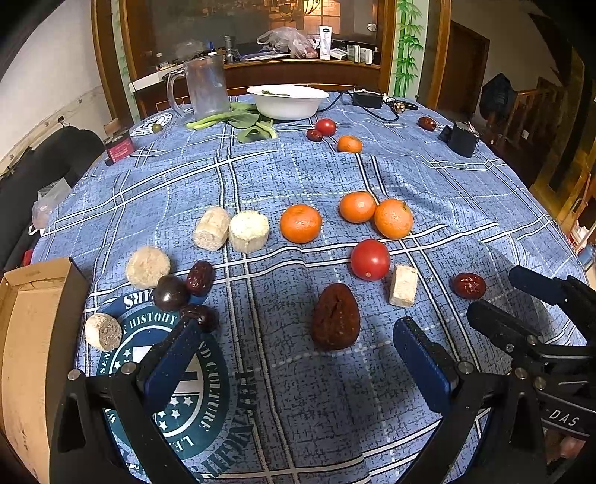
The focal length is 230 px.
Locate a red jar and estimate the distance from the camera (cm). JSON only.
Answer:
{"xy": [118, 147], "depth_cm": 29.8}

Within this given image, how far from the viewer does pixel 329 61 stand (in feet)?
2.213

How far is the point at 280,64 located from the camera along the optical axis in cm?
68.5

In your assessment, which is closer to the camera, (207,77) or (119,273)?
(119,273)

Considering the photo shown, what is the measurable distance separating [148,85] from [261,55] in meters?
0.556

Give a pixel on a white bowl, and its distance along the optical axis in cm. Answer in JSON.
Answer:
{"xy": [287, 101], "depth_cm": 31.8}

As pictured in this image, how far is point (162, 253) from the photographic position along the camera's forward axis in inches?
6.17

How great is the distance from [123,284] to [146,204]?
115 mm

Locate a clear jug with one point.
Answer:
(205, 87)

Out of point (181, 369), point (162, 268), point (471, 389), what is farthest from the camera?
point (162, 268)

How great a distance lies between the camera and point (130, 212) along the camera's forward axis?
226mm

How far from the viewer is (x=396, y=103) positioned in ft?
1.490

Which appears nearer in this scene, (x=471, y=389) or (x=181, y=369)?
(x=471, y=389)

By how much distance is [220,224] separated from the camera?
0.585ft

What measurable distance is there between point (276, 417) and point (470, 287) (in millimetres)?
170

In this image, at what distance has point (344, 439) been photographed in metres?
0.098

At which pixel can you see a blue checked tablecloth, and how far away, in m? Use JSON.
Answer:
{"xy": [428, 178], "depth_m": 0.247}

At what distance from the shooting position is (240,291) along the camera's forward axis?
0.164 metres

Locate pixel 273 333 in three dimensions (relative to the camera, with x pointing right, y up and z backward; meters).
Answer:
(-0.015, -0.054, -0.142)

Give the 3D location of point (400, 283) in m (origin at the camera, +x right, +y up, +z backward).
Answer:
(0.068, -0.021, -0.139)

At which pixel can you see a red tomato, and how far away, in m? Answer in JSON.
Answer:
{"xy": [369, 259], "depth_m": 0.154}

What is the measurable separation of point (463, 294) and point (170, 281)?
22.6 cm

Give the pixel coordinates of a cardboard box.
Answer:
[33, 335]
